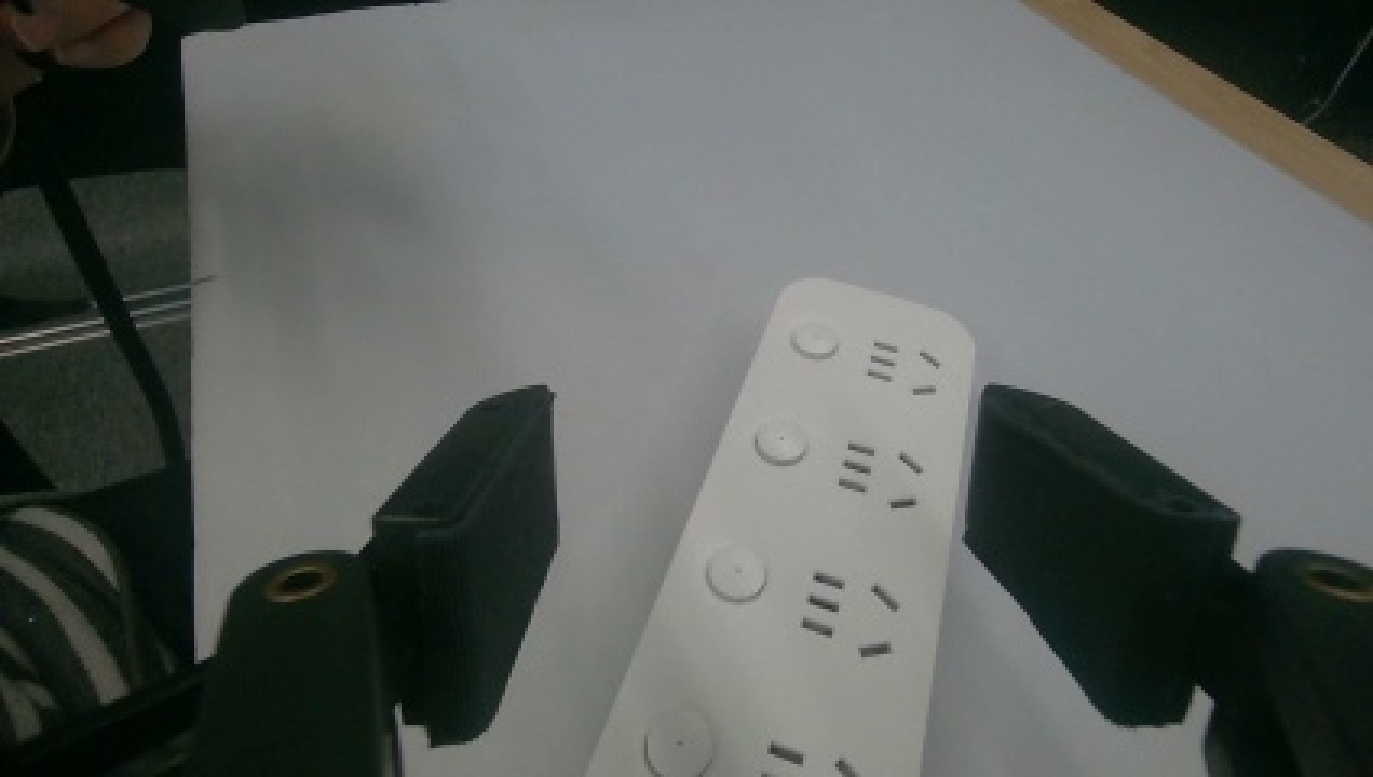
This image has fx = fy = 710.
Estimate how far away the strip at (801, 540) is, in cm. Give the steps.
Real span: about 6.8 cm
Opposite edges: (688, 524), (948, 562)
Span in pixels = sqrt((948 - 688)^2 + (562 - 524)^2) = 263 px
Distance = focal length * real span / span in pixels = 710 * 6.8 / 263 = 18.4 cm
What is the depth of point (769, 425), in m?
0.20
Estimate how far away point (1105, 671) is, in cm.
7.8
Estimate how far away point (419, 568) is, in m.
0.07
